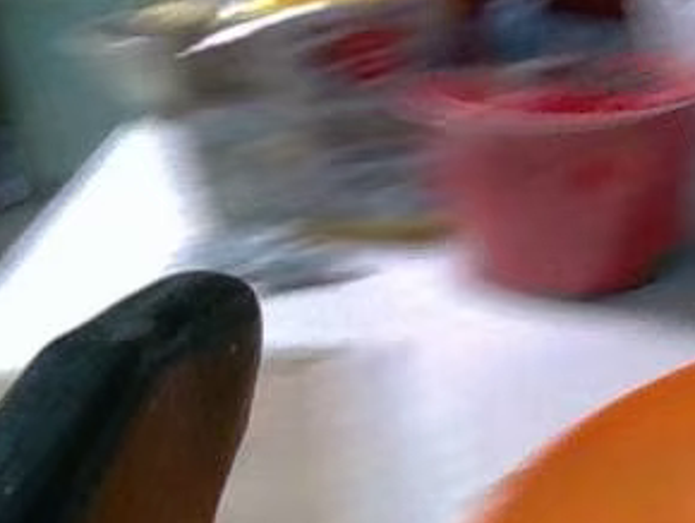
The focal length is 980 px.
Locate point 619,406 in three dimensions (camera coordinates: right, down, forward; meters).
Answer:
(0.085, 0.046, 0.297)

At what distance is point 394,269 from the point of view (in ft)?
1.49

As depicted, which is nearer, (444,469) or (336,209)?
(444,469)

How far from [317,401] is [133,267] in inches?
6.58

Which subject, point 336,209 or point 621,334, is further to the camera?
point 336,209

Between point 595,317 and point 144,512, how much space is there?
33.1cm

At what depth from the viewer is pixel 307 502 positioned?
0.30m

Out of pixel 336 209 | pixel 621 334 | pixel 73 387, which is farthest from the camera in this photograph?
pixel 336 209

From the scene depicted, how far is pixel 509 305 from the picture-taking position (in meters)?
0.41

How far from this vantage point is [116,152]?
0.66m

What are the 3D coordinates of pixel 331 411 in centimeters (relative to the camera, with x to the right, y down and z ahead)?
(-0.5, 5.2, 34.6)

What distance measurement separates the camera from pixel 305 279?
0.45 meters

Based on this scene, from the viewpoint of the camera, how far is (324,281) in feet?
1.47

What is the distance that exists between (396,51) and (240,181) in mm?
104

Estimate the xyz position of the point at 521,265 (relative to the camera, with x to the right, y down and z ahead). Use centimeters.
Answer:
(7.3, 0.2, 40.0)

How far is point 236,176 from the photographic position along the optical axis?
490 millimetres

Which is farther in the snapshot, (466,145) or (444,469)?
(466,145)

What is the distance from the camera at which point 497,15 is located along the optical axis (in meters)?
0.48

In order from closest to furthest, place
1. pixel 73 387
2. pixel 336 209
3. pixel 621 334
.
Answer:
1. pixel 73 387
2. pixel 621 334
3. pixel 336 209

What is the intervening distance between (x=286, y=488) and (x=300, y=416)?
0.04 metres

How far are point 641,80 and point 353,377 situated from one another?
0.17 meters

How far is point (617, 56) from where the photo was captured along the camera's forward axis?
0.43 metres
